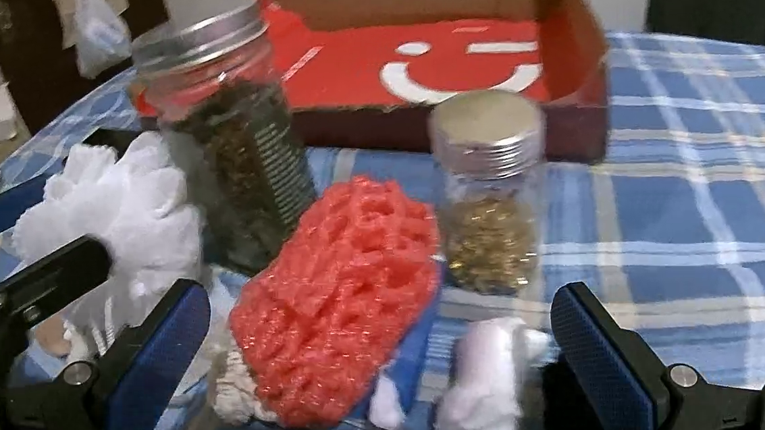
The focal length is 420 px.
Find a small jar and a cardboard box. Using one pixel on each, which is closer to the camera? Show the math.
Small jar: pixel (484, 136), depth ≈ 13.3 cm
Cardboard box: pixel (394, 11), depth ≈ 47.0 cm
Comparison: 13.3 < 47.0
Closer: small jar
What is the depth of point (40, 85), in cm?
102.1
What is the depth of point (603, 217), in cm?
19.0
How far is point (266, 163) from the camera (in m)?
0.164
